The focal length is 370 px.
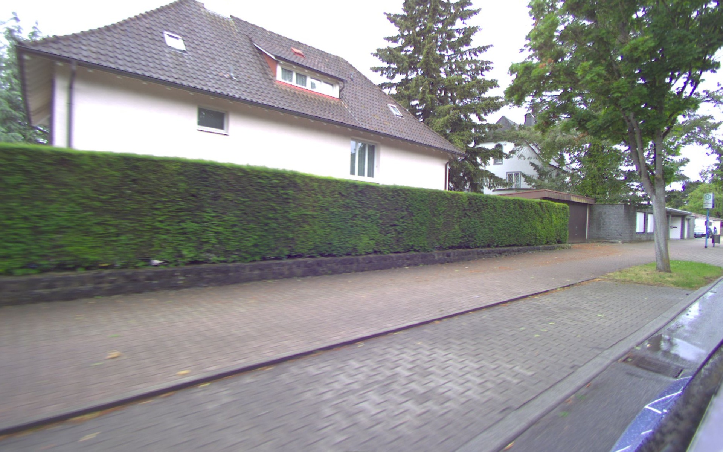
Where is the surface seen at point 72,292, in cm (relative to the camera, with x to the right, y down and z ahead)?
(-407, 98, 535)

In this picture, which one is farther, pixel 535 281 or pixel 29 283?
pixel 535 281

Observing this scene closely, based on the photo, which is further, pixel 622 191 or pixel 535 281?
pixel 622 191

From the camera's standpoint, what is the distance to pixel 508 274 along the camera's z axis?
357 inches

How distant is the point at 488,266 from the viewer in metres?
10.5

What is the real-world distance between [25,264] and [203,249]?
2.41 metres

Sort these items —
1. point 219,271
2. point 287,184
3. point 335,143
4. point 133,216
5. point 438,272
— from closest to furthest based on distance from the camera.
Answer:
point 133,216 < point 219,271 < point 287,184 < point 438,272 < point 335,143

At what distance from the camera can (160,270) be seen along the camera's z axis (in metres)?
6.13

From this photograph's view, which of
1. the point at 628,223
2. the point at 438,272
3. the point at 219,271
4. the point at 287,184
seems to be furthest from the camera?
the point at 628,223

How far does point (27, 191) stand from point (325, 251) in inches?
204

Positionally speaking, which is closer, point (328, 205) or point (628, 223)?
point (328, 205)

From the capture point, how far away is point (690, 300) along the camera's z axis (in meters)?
7.12

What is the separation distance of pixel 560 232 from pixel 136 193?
1660 cm

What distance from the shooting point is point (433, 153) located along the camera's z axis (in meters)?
19.7

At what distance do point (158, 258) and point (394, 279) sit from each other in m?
4.49

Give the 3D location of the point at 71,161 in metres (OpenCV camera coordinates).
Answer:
(-4.17, -0.84, 5.47)

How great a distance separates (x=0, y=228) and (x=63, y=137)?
6.11 metres

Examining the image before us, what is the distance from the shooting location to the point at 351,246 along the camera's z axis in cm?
893

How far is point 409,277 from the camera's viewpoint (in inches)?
325

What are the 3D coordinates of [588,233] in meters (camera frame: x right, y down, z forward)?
(14.87, 0.72, 23.94)

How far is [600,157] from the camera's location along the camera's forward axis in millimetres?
25007

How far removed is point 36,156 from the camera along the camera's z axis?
17.1 feet

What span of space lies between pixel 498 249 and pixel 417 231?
13.8ft
